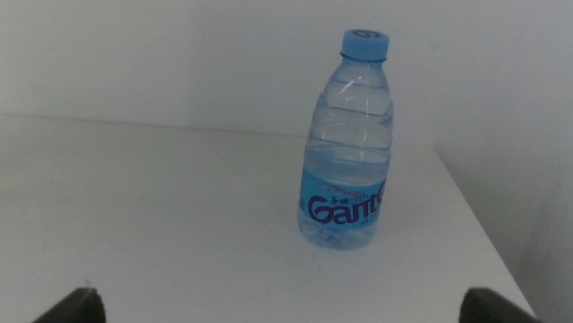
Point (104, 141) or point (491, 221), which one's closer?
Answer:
That's point (104, 141).
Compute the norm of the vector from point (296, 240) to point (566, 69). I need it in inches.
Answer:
14.1 in or so.
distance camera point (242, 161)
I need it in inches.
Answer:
It's 22.6 in away.
